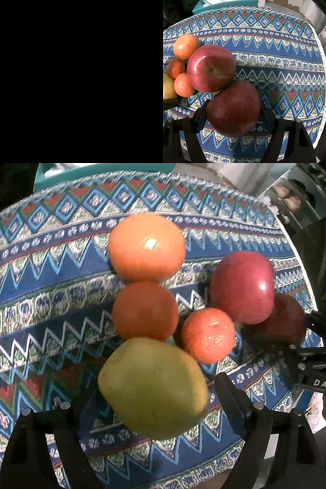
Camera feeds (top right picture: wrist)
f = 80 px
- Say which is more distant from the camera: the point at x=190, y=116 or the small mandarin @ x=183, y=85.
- That's the small mandarin @ x=183, y=85.
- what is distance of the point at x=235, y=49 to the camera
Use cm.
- Approximately 15.3 cm.
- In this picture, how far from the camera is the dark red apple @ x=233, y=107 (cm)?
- Estimated at 7.0 cm.
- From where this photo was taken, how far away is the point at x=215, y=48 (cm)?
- The depth is 8.5 cm.
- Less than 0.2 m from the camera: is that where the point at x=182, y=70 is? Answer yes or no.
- yes
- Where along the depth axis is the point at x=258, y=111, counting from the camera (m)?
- Its depth is about 0.086 m.
